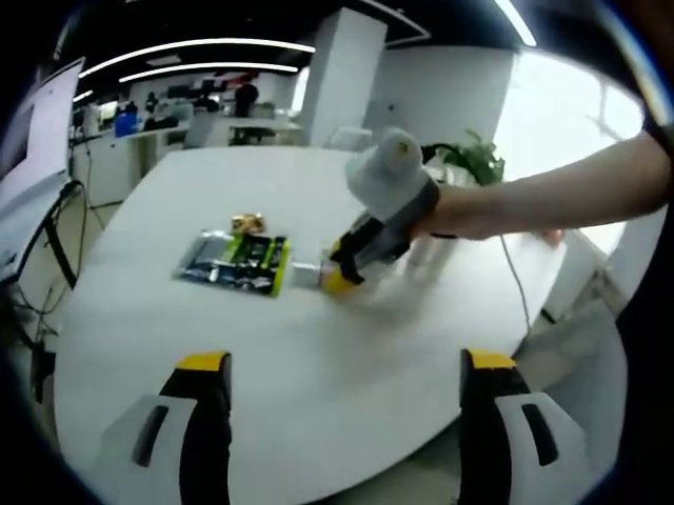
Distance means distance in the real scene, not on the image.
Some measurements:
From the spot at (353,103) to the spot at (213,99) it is 330 centimetres.
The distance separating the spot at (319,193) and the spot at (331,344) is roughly 44 centimetres.
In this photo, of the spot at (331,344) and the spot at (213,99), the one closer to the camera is the spot at (331,344).
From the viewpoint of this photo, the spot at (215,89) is 328 centimetres away.
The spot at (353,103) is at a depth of 258 centimetres.
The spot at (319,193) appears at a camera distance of 58 centimetres.
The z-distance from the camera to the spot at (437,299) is 32 centimetres.
